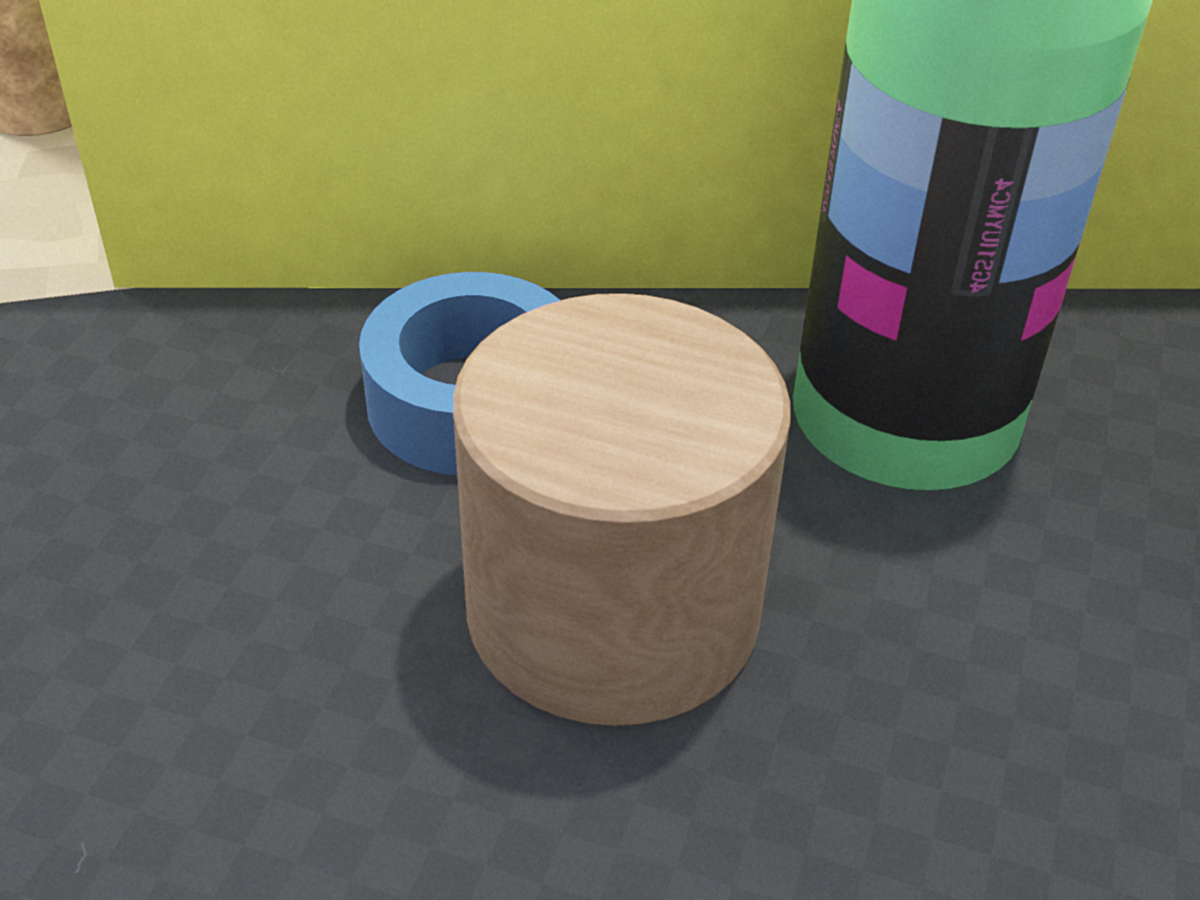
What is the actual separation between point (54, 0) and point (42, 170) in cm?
10.0

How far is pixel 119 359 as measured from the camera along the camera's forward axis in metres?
0.355

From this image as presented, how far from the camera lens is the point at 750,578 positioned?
0.270 m

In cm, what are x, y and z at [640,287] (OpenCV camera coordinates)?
(1.0, -4.2, 37.9)

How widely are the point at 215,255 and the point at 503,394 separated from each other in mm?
139

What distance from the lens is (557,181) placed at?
1.167ft

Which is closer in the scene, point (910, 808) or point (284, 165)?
point (910, 808)

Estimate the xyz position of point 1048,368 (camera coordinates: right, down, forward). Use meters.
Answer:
(0.109, -0.020, 0.360)

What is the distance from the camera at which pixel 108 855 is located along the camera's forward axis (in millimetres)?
260

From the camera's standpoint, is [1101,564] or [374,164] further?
[374,164]

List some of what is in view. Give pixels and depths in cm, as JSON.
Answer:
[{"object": "cylinder", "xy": [617, 503], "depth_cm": 24.2}]

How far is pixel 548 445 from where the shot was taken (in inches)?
9.91

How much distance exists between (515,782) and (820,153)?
169 mm

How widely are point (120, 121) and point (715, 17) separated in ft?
0.454

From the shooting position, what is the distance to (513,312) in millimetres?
345

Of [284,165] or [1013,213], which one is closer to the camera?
[1013,213]

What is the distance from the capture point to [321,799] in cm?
26.9

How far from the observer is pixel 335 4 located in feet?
1.059
